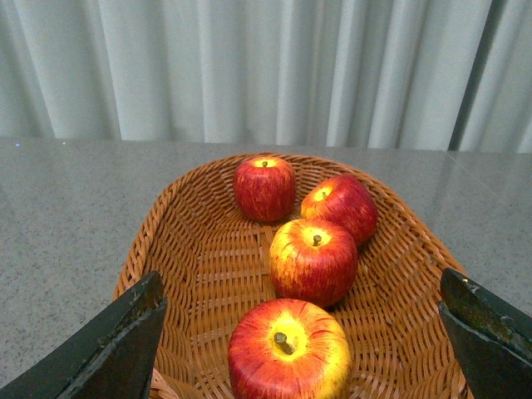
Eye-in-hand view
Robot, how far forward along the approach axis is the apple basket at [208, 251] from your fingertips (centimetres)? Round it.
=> Around 19cm
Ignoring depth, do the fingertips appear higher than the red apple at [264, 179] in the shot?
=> No
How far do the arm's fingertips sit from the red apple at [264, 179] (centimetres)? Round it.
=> Around 24cm
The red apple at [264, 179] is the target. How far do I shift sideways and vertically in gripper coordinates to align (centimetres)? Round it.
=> Left by 1cm / down by 8cm
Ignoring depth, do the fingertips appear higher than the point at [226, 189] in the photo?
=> No
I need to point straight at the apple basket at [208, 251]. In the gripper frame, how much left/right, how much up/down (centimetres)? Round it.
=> Left by 7cm / down by 14cm
